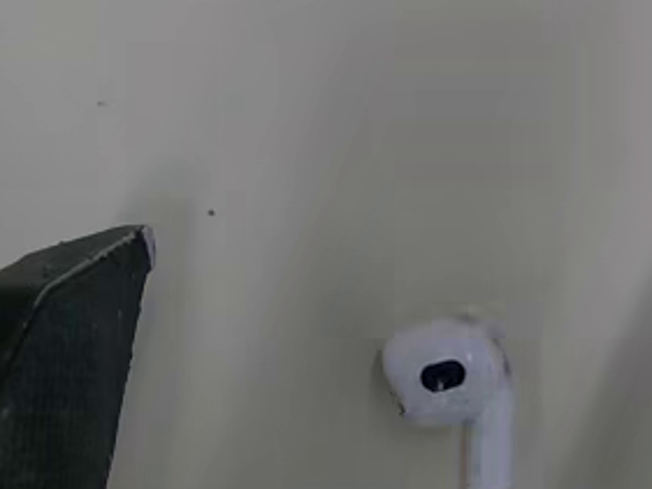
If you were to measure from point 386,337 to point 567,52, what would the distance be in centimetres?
4.9

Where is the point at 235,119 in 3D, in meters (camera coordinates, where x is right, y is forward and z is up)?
(-0.013, 0.128, 0.018)

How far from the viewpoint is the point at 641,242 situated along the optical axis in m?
0.131

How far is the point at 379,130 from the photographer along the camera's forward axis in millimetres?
128

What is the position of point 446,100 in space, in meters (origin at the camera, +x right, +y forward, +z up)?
(0.017, 0.128, 0.021)

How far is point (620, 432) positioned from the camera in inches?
5.29

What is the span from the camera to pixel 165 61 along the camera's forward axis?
0.127m

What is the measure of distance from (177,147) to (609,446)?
0.253 ft

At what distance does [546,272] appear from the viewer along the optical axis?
0.130 m

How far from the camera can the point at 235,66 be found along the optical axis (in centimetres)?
12.7

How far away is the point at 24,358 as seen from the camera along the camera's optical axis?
0.072 metres

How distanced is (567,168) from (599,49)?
0.059ft

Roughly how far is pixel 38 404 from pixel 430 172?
0.070m

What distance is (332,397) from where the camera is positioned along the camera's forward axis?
0.436 ft

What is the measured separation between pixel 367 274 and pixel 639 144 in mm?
44

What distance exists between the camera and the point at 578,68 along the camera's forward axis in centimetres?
12.8

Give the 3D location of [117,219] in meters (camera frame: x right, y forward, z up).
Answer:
(-0.029, 0.129, 0.004)
